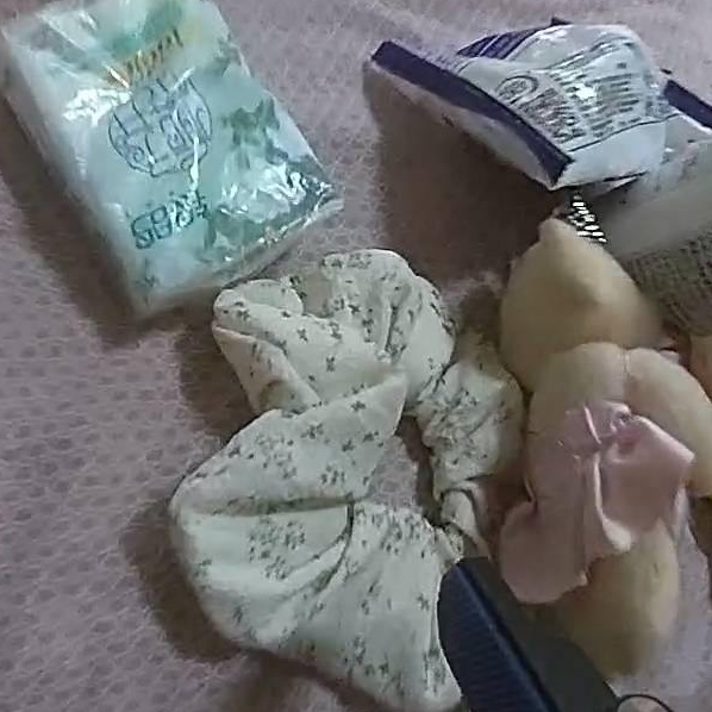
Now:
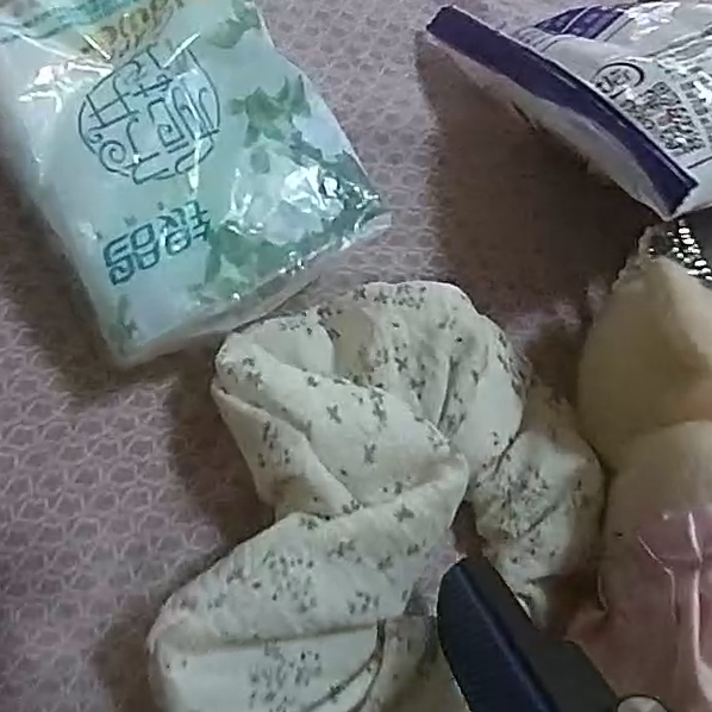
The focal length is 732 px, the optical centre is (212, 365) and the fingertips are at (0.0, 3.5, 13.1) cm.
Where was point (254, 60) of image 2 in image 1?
[236, 86]
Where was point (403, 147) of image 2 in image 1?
[353, 151]
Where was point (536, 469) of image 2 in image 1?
[467, 390]
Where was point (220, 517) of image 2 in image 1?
[220, 429]
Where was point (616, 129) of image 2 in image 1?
[515, 127]
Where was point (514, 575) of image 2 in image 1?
[457, 474]
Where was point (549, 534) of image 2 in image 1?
[481, 440]
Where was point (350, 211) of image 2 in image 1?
[311, 197]
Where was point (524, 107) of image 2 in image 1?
[448, 116]
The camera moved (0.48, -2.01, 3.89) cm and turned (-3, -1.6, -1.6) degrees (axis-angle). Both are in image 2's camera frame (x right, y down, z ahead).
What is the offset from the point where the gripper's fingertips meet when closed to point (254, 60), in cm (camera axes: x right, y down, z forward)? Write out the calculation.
Same point in image 1: (236, 86)
Lens distortion: large, but it has little effect on this depth
Corrected for the turn = (236, 86) rotated by (3, 1.6, 1.6) degrees = (266, 42)
Disparity in y = 42 - 60 = -18 px
Pixels from centre = 42 - 365 = -323 px
Depth = (focal length * move down - pixels from centre * move ahead) / disparity = (732 * (-2.01) - (-323) * 3.89) / (-18) = (-1471.32 - (-1256.47)) / (-18) = -214.85 / (-18) = 11.9 cm
Right of the camera ~ 0.7 cm
Down from the camera ~ -5.3 cm
Offset = (right, down, depth) - fingertips = (0.7, -5.3, 11.9) - (0.0, 3.5, 13.1) = (0.7, -8.8, -1.2) cm
Between the fingers? no
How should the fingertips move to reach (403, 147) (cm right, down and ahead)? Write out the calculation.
Same point in image 1: (353, 151)
Lens distortion: large, but it has little effect on this depth
Corrected for the turn = (353, 151) rotated by (3, 1.6, 1.6) degrees = (384, 112)
Disparity in y = 112 - 147 = -35 px
Pixels from centre = 112 - 365 = -253 px
Depth = (focal length * move down - pixels from centre * move ahead) / disparity = (732 * (-2.01) - (-253) * 3.89) / (-35) = (-1471.32 - (-984.17)) / (-35) = -487.15 / (-35) = 13.9 cm
Right of the camera ~ 3.8 cm
Down from the camera ~ -4.4 cm
Offset = (right, down, depth) - fingertips = (3.8, -4.4, 13.9) - (0.0, 3.5, 13.1) = (3.8, -7.9, 0.8) cm
Between the fingers? no
